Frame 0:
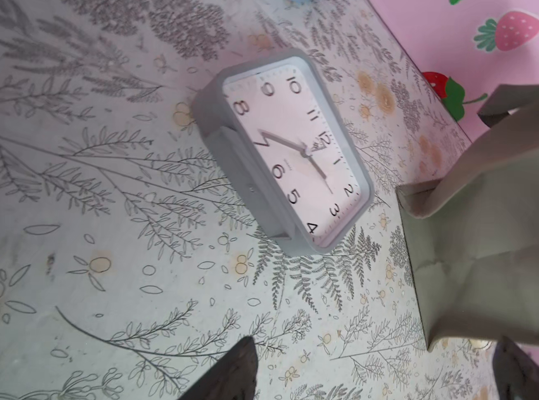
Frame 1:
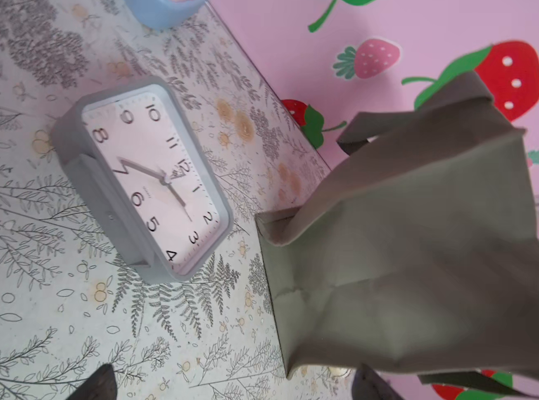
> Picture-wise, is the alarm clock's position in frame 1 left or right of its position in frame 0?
left
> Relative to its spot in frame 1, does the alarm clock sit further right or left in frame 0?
right
